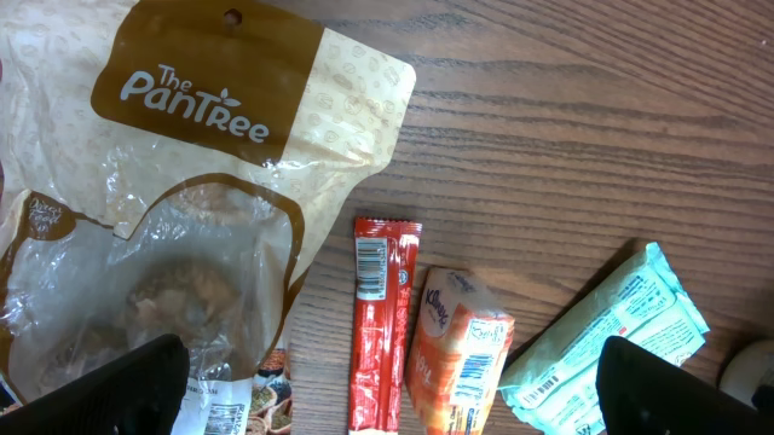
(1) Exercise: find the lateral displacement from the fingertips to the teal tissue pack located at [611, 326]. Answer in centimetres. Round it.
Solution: The side-to-side move that centers the gripper on the teal tissue pack located at [611, 326] is 13 cm right.
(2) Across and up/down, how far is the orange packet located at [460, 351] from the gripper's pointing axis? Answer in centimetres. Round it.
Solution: Aligning the claw with the orange packet located at [460, 351] in the gripper's frame takes 3 cm right and 6 cm down.
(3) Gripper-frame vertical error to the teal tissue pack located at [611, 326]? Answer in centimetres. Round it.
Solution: The gripper's vertical error to the teal tissue pack located at [611, 326], expressed in its own frame, is 8 cm down.
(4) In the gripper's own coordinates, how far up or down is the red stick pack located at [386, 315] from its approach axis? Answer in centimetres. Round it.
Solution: The up/down offset of the red stick pack located at [386, 315] from the tool axis, in the gripper's frame, is 6 cm down.
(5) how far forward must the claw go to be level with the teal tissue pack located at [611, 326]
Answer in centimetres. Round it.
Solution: In the gripper's forward direction, the gap from the tips to the teal tissue pack located at [611, 326] measures 10 cm.
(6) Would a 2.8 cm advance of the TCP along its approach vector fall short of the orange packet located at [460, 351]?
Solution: Yes
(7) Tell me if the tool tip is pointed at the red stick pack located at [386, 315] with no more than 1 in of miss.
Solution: No
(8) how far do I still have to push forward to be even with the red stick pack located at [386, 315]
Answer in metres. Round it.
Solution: The gripper's remaining advance to be level with the red stick pack located at [386, 315] is 0.09 m.
